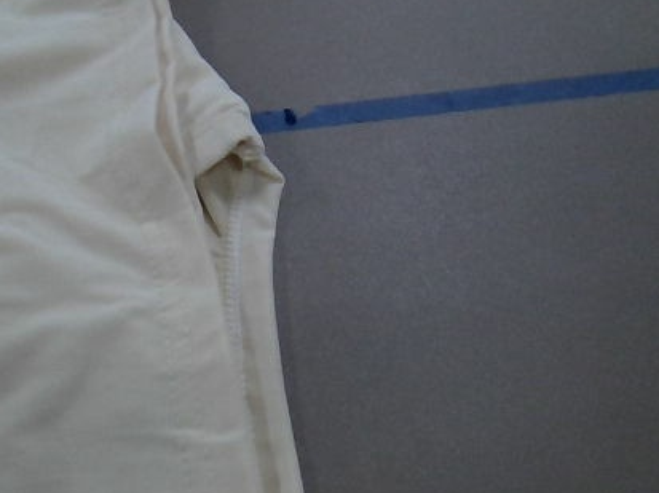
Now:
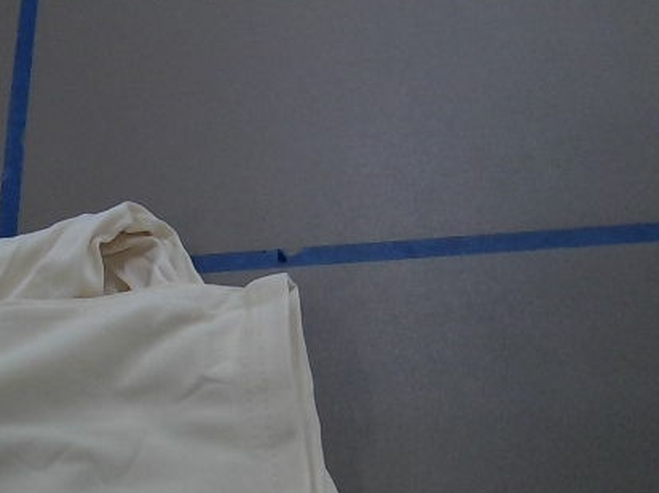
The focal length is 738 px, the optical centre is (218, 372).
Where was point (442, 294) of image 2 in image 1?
[494, 150]
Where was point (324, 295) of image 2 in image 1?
[347, 158]
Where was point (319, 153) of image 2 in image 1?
[334, 1]
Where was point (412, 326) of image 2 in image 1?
[458, 189]
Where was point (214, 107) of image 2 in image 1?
out of view
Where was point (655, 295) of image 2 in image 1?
out of view
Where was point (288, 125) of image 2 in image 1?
out of view
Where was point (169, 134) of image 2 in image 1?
out of view
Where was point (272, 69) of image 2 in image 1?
out of view
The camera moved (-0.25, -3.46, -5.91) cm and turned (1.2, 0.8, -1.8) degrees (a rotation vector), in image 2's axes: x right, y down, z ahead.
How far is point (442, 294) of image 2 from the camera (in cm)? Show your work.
In image 1: (494, 150)
Lens distortion: small
Corrected for the turn = (494, 150) rotated by (-1.2, -0.8, 1.8) degrees = (487, 176)
Shift in y = 176 − 294 = -118 px
Pixels from centre = 176 − 372 = -196 px
Depth = (focal length × move down − pixels from centre × move ahead) ÷ shift = (738 × (-3.46) − (-196) × (-5.91)) ÷ (-118) = (-2553.48 − 1158.36) ÷ (-118) = -3711.84 ÷ (-118) = 31.5 cm
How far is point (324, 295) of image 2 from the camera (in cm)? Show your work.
In image 1: (347, 158)
Lens distortion: small
Corrected for the turn = (347, 158) rotated by (-1.2, -0.8, 1.8) degrees = (342, 179)
Shift in y = 179 − 295 = -116 px
Pixels from centre = 179 − 372 = -193 px
Depth = (focal length × move down − pixels from centre × move ahead) ÷ shift = (738 × (-3.46) − (-193) × (-5.91)) ÷ (-116) = (-2553.48 − 1140.63) ÷ (-116) = -3694.11 ÷ (-116) = 31.8 cm
